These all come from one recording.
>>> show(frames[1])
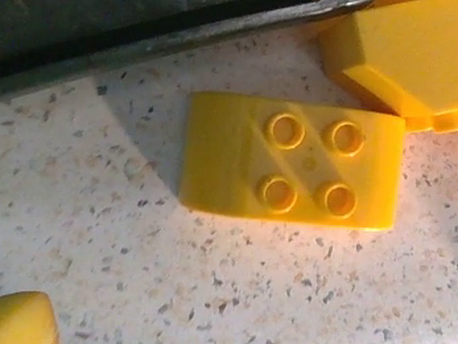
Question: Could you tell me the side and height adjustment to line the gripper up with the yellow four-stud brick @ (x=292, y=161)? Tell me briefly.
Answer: 0.5 centimetres right and 0.6 centimetres up, roughly.

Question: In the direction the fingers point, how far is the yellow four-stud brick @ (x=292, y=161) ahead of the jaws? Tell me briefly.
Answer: About 4.7 centimetres.

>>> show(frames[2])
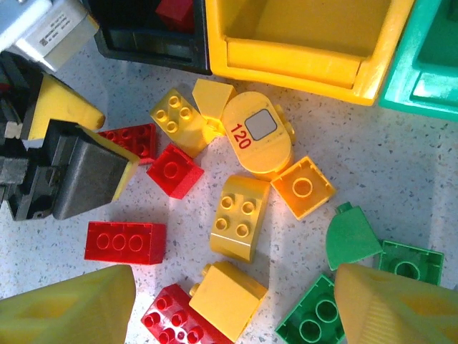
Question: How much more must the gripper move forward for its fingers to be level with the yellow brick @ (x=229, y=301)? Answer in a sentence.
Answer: That'd be 5.6 centimetres.

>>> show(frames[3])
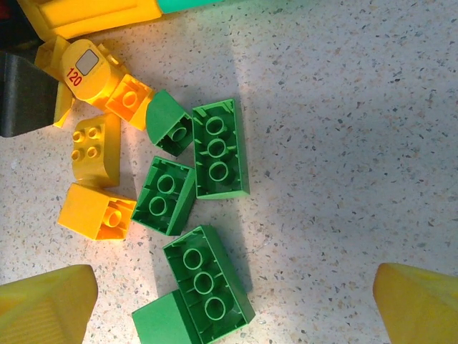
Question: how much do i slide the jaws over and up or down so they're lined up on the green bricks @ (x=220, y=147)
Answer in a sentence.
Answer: It needs 0.8 centimetres left and 0.3 centimetres up.

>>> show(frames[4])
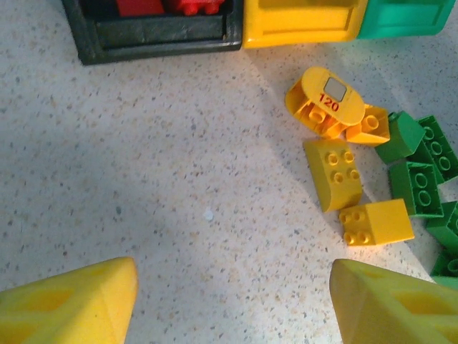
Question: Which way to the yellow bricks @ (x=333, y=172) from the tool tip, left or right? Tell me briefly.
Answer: Right, no doubt.

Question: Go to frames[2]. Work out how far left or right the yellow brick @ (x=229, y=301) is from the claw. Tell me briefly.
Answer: For the yellow brick @ (x=229, y=301): 0.2 centimetres left.

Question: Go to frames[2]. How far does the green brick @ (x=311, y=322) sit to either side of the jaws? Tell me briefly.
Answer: Maybe 5.0 centimetres right.

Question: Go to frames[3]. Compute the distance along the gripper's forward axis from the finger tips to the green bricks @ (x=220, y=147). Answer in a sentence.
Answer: The green bricks @ (x=220, y=147) are 11.5 centimetres ahead.

